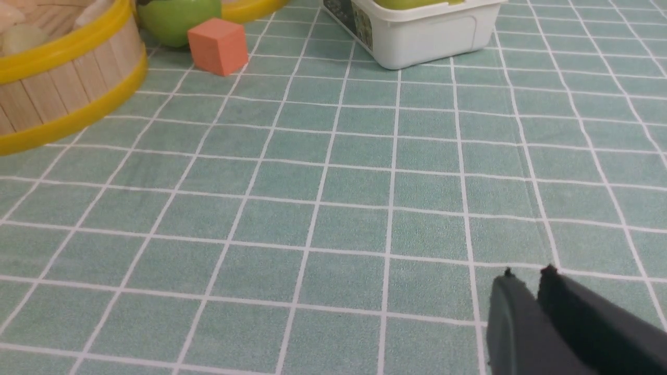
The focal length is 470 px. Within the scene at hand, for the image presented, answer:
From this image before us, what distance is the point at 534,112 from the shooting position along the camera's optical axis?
0.389m

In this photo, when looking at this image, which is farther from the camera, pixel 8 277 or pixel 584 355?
pixel 8 277

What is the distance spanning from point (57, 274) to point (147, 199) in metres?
0.070

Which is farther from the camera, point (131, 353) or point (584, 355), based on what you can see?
point (131, 353)

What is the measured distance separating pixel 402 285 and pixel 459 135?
15.3 cm

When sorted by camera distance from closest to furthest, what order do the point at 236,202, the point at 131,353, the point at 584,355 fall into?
the point at 584,355
the point at 131,353
the point at 236,202

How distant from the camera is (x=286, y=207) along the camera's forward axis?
0.308 m

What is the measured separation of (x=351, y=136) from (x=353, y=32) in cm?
16.9

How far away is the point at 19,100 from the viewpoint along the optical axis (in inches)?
13.13

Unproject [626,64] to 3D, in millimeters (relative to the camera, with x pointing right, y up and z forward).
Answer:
(269, 125, 451)

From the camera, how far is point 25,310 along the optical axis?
252 mm

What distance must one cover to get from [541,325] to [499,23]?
495 millimetres

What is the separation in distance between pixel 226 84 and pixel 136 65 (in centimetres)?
7.7

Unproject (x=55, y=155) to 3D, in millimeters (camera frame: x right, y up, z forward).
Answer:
(-212, 30, 349)

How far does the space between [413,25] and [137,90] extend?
0.809 feet

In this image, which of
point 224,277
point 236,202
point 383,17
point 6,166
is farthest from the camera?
point 383,17

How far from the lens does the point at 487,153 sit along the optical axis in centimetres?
35.0

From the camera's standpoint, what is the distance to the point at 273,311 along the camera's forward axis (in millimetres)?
250

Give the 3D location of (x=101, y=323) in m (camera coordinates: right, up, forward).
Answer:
(-0.125, -0.066, 0.246)

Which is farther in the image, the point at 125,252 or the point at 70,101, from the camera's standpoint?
the point at 70,101

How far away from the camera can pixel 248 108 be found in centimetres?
39.5

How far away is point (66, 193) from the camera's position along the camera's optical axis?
12.57 inches

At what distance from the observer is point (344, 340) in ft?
0.778
